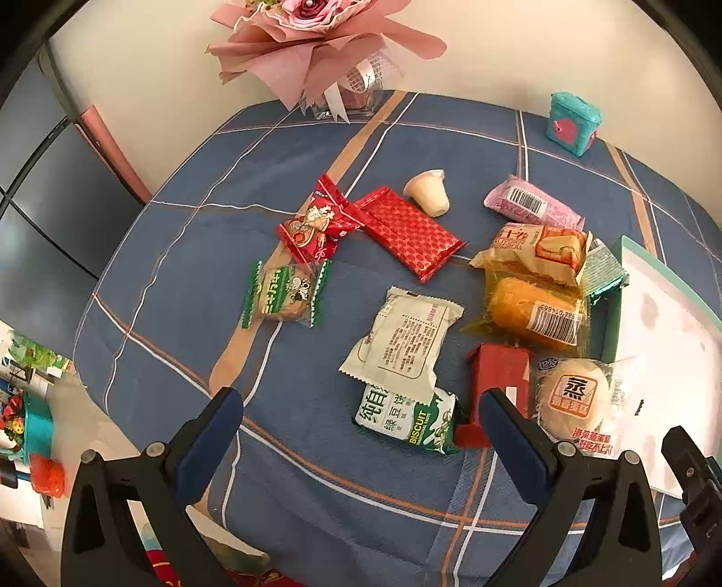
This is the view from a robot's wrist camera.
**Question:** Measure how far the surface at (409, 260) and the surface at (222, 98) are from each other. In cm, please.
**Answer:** 71.7 cm

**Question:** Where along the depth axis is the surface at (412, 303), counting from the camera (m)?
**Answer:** 0.208 m

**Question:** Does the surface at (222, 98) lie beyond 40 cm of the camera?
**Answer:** yes

